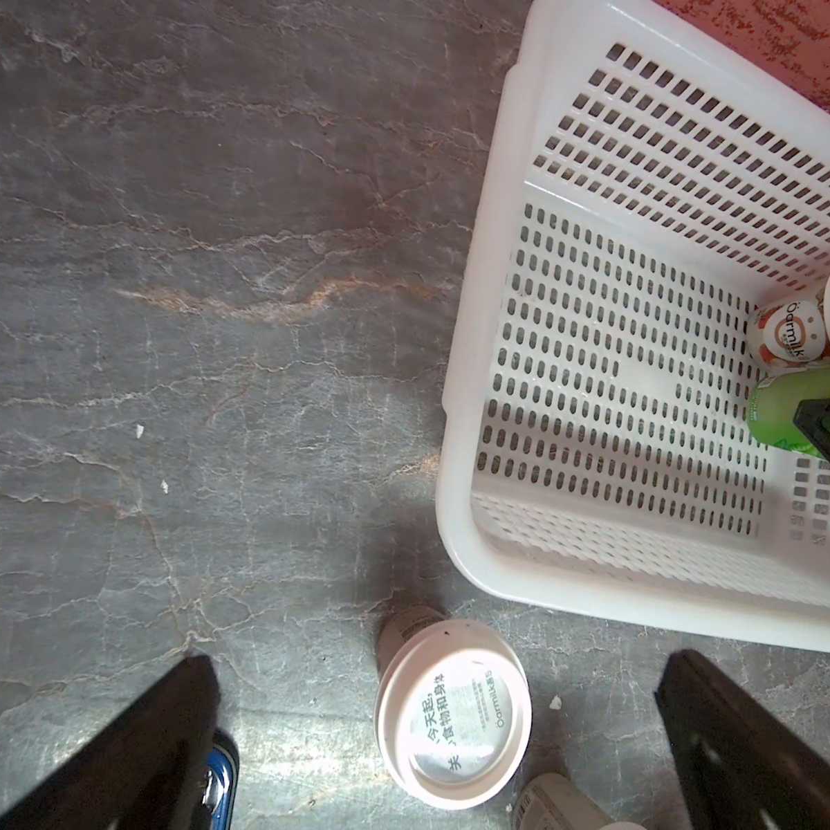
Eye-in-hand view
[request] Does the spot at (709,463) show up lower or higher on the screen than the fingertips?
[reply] Higher.
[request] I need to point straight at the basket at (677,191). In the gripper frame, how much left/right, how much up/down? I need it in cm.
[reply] 15.5 cm right / 7.1 cm up.
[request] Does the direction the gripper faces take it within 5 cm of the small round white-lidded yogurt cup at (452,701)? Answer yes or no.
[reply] No.
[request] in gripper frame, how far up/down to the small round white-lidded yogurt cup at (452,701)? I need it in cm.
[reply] 11.8 cm down.
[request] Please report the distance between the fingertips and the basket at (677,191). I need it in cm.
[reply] About 31.8 cm.
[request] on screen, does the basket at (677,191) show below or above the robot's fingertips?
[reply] Above.
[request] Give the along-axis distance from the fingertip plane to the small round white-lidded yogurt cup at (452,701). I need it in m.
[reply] About 0.072 m.
